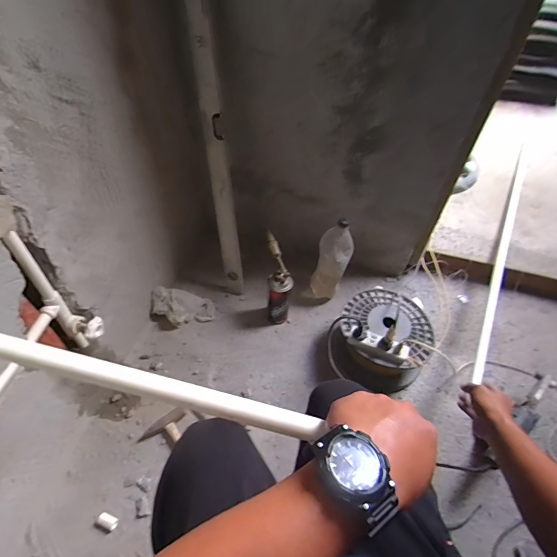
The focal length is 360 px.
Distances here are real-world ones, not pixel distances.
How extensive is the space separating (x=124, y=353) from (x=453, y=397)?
893 mm

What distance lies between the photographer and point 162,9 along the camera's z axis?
0.874 metres

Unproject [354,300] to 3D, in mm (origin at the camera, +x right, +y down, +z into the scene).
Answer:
(216, 63, 1026)

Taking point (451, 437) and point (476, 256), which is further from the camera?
point (476, 256)

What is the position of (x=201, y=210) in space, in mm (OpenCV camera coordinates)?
(-258, -226, 1211)

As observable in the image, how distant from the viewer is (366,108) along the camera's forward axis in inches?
40.59

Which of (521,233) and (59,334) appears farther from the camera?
(521,233)

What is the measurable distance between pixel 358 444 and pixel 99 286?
74.9 cm

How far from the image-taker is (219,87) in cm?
103.5

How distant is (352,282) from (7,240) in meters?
0.970

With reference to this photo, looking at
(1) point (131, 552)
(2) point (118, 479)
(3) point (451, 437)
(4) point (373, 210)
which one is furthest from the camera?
(4) point (373, 210)

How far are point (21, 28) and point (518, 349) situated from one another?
1.349 meters

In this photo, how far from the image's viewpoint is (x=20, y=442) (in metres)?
0.702

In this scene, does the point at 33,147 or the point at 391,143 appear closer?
the point at 33,147

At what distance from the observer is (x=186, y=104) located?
1020 mm

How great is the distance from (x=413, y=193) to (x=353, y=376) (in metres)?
0.585

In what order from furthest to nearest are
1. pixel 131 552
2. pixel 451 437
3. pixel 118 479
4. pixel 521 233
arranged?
pixel 521 233 → pixel 451 437 → pixel 118 479 → pixel 131 552

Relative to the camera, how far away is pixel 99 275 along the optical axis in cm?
81.9

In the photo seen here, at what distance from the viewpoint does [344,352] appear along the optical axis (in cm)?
100.1

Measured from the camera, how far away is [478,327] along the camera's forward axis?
1.119 meters

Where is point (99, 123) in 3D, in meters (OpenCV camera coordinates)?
(-0.350, -0.304, 0.712)

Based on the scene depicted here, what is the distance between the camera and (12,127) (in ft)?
1.781

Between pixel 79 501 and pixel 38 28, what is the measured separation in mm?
904
